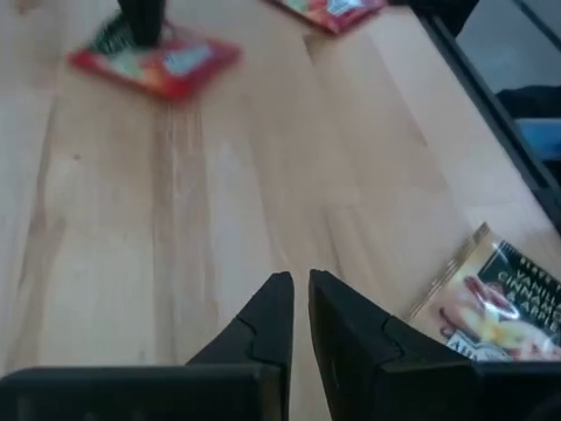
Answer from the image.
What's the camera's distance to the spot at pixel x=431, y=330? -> roughly 13.9 cm
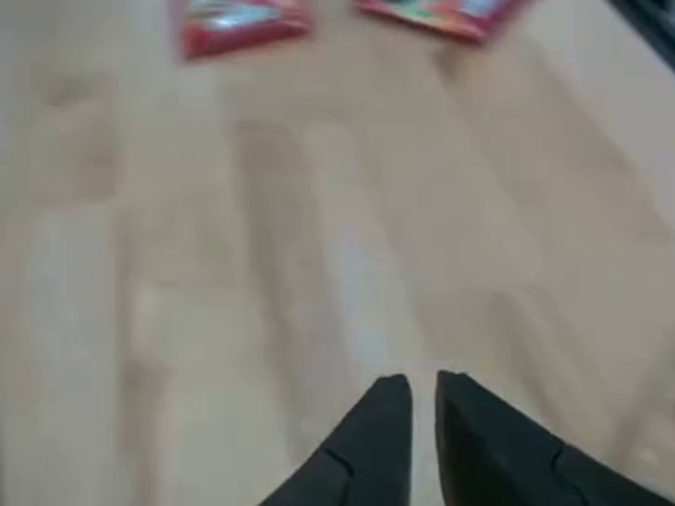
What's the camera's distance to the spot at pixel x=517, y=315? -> roughly 18.3 cm
